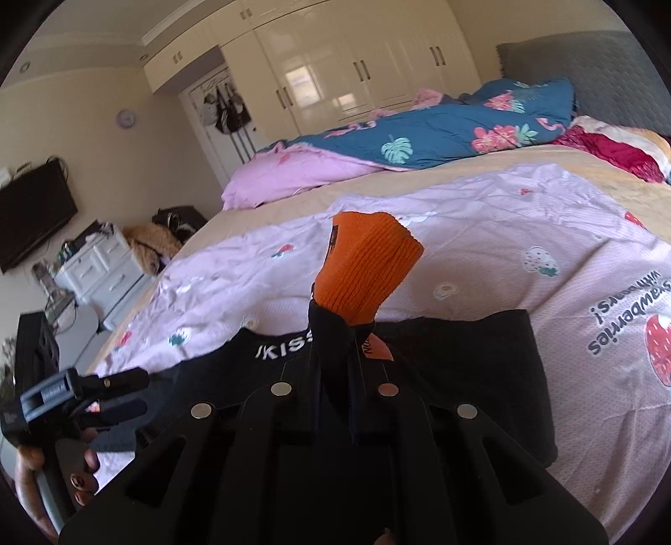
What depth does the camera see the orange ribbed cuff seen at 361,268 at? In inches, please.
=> 4.3 in, roughly.
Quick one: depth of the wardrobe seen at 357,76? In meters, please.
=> About 1.919 m.
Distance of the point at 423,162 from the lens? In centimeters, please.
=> It's 79.1 cm away.
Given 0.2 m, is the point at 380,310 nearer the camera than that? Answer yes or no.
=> No
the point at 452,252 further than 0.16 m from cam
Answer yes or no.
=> Yes
